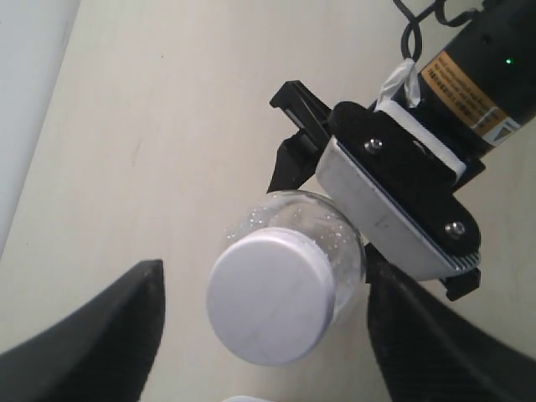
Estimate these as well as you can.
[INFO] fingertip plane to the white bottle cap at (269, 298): 0.9 cm
